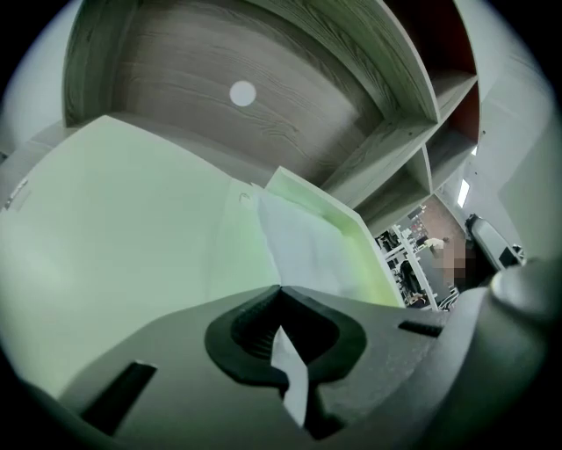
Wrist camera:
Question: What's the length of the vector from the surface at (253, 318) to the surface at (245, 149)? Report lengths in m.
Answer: Around 0.323 m, point to point.

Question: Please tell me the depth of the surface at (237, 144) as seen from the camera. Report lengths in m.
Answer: It's roughly 0.271 m from the lens.

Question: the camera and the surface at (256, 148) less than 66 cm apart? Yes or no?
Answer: yes

